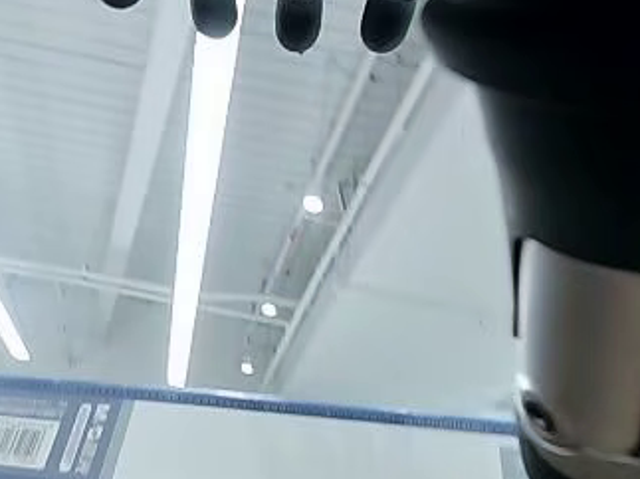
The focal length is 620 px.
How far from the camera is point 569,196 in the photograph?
0.208 ft

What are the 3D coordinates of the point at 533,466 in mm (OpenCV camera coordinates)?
(31, 33, 98)

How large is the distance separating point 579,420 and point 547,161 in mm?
37

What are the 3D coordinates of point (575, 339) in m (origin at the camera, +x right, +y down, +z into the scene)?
(0.029, 0.011, 0.075)

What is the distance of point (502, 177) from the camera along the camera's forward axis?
0.071 metres

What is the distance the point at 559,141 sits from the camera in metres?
0.060

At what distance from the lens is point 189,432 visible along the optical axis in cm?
17.8

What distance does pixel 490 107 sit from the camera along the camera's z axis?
0.215ft

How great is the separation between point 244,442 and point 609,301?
0.425 feet

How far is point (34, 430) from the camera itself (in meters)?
0.179

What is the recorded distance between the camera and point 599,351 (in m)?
0.074

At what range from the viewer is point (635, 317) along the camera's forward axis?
0.069 m

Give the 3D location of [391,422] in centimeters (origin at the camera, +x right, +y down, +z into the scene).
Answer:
(1.9, 5.1, 18.0)

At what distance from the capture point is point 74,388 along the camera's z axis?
18.6cm
